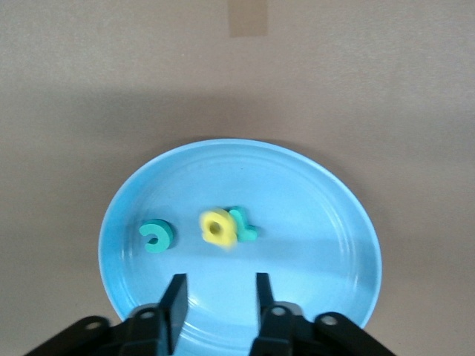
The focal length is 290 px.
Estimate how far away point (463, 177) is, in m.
0.19
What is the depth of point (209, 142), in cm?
18.1
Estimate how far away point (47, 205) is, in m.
0.22
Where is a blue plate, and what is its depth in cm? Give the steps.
Location: (317, 246)
Edge pixels: (102, 277), (366, 213)
Apparent span = √((366 - 102)² + (277 - 213)²) = 272 px
True span ≈ 19.1 cm
Depth = focal length · true span / apparent span = 290 · 19.1 / 272 = 20.4 cm
